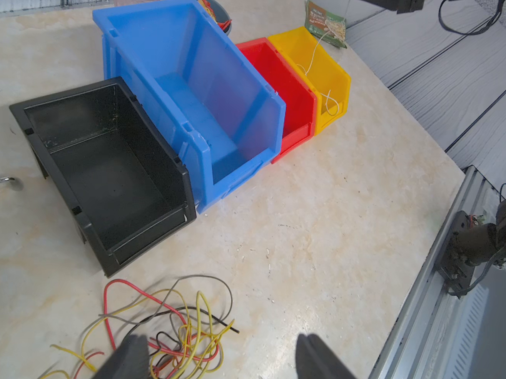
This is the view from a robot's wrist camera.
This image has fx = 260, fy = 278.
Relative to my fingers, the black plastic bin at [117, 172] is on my left.
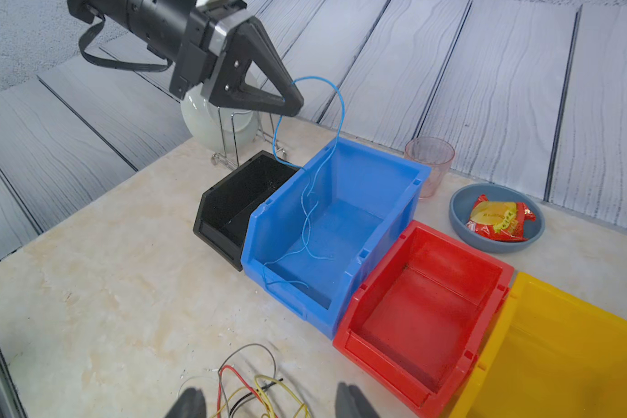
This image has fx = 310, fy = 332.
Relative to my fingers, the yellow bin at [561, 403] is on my right.
